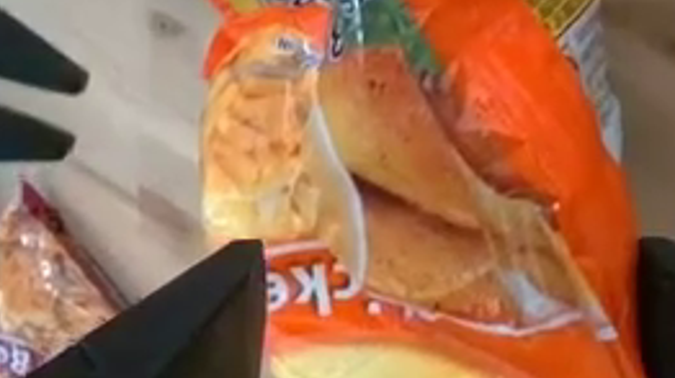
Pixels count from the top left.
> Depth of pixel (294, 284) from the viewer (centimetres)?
roughly 13.8 centimetres
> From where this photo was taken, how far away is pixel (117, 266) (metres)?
roughly 0.330 metres
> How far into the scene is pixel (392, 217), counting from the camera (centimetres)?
roughly 11.5 centimetres
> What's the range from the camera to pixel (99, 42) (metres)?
roughly 0.298 metres
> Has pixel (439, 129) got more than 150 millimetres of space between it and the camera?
no
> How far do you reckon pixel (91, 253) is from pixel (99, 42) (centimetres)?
roughly 9.2 centimetres
